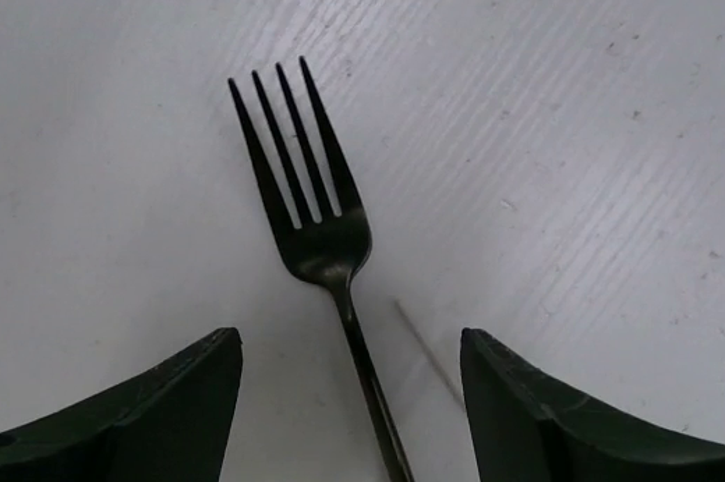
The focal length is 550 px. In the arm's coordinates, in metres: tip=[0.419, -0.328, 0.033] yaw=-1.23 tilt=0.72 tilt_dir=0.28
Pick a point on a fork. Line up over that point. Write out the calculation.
Fork: at (322, 251)
Where the gripper would land: (345, 328)
Error right in the image ≈ -0.007 m
Error up in the image ≈ 0.023 m
Image right, in the arm's axes = (cos(yaw), sin(yaw)) = (cos(-1.23), sin(-1.23)) = (0.334, -0.942)
Image up, in the arm's axes = (-sin(yaw), cos(yaw)) = (0.942, 0.334)
Move = error right × image right + error up × image up = -0.007 × (0.334, -0.942) + 0.023 × (0.942, 0.334) = (0.019, 0.014) m
New position = tip + move = (0.419, -0.328) + (0.019, 0.014) = (0.438, -0.314) m
Distance to move = √(0.019² + 0.014²) = 0.024 m
Already lined up (within 0.02 m)? 0.024 ≥ 0.02, so no
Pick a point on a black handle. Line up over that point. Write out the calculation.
Black handle: at (378, 406)
Where the gripper would land: (345, 328)
Error right in the image ≈ 0.009 m
Error up in the image ≈ -0.025 m
Image right, in the arm's axes = (cos(yaw), sin(yaw)) = (cos(-1.23), sin(-1.23)) = (0.334, -0.942)
Image up, in the arm's axes = (-sin(yaw), cos(yaw)) = (0.942, 0.334)
Move = error right × image right + error up × image up = 0.009 × (0.334, -0.942) + (-0.025) × (0.942, 0.334) = (-0.021, -0.017) m
New position = tip + move = (0.419, -0.328) + (-0.021, -0.017) = (0.398, -0.345) m
Distance to move = √((-0.021)² + (-0.017)²) = 0.027 m
Already lined up (within 0.02 m)? 0.027 ≥ 0.02, so no
